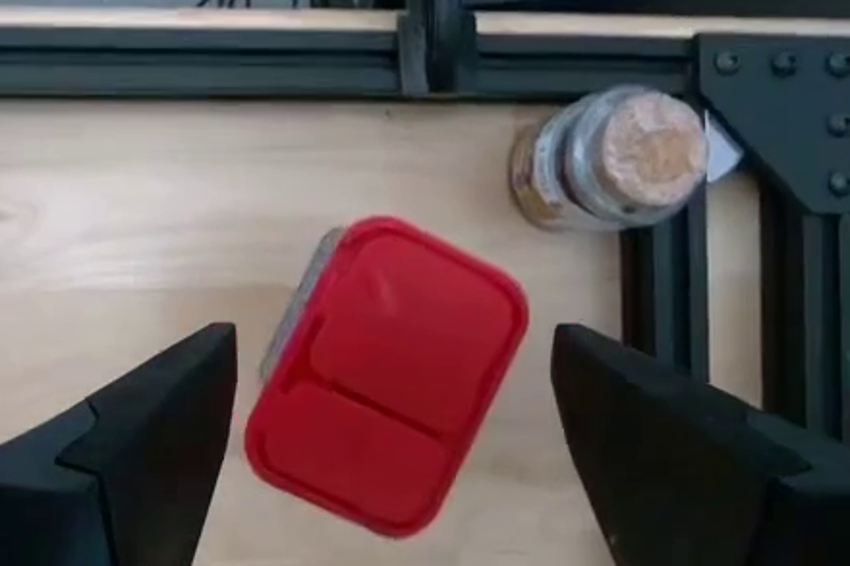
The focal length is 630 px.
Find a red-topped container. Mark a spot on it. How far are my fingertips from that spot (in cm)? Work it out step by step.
Where the fingertips would meet: pixel (394, 343), depth ≈ 10.9 cm
Red-topped container: pixel (398, 339), depth ≈ 13.6 cm
Ahead = object depth - fingertip depth = 13.6 - 10.9 = 2.7 cm
Right of the fingertips ≈ 0.4 cm
Down from the fingertips ≈ 0.4 cm
Distance = sqrt(ahead^2 + right^2 + down^2) = sqrt(2.7^2 + 0.4^2 + 0.4^2) = 2.8 cm
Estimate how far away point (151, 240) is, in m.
0.212
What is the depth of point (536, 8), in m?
0.207
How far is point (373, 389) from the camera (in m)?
0.136
